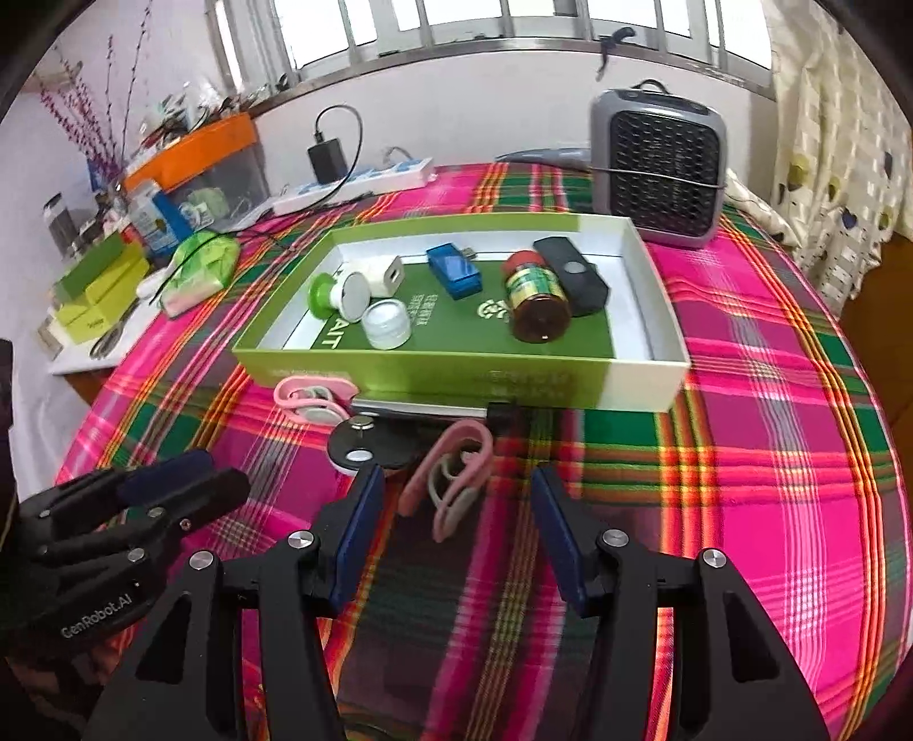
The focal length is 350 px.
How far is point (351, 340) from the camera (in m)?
0.216
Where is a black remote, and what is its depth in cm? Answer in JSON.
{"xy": [588, 292], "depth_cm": 18.2}
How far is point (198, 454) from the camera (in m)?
0.146
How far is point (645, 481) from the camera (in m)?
0.130
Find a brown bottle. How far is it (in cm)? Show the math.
Pixel: (540, 309)
Edges: (506, 300), (563, 291)
Span in the image = sqrt((563 - 506)**2 + (300 - 291)**2) = 58 px
Physical span ~ 3.0 cm
Depth = focal length * physical span / span in the image = 350 * 3.0 / 58 = 18.1 cm
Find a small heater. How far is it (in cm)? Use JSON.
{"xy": [657, 155], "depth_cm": 18.6}
